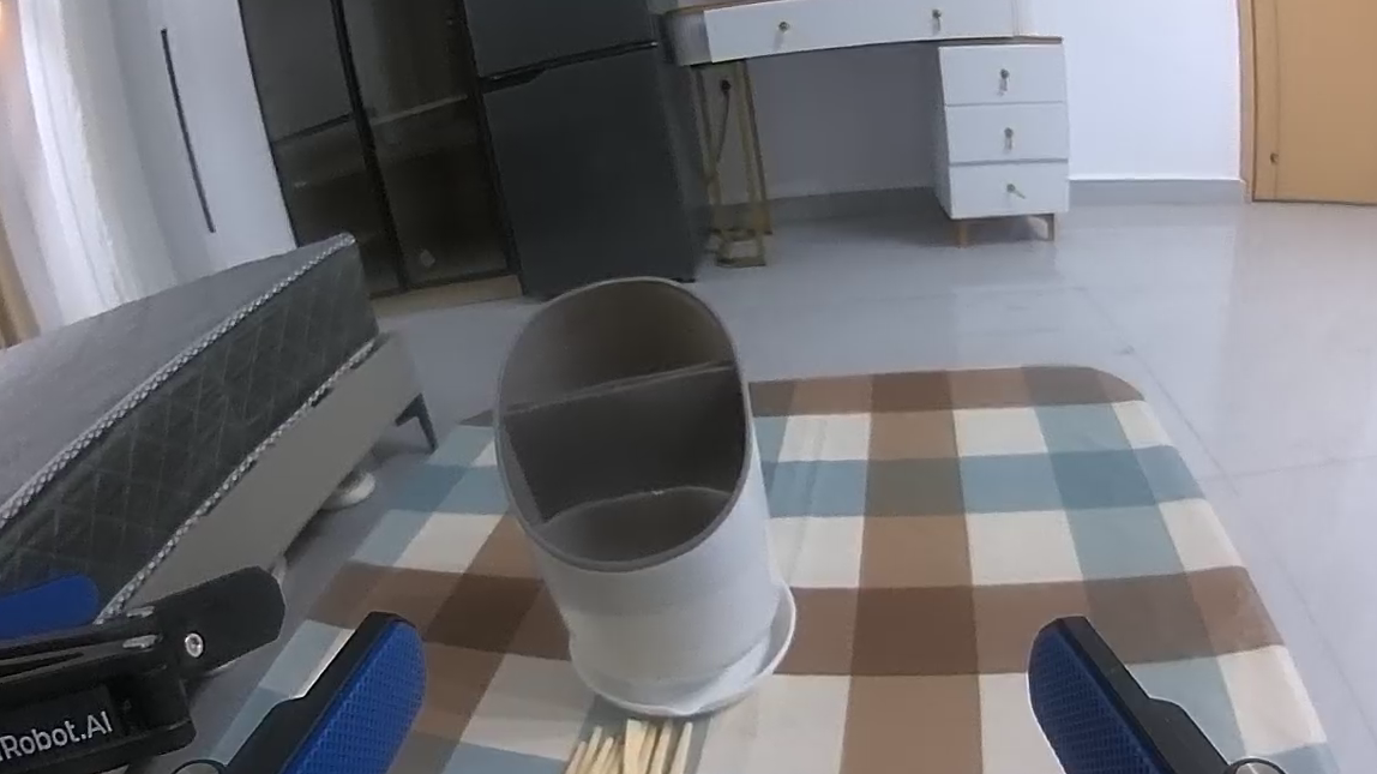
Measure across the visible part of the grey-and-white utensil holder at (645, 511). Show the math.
Actual size ~ 20.6 cm
Opposite edges: (592, 283), (683, 717)
Size in pixels = sqrt((683 - 592)**2 + (717 - 283)**2) = 443 px
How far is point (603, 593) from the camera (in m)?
0.28
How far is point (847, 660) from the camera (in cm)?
34.8
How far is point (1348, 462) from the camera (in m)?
0.87
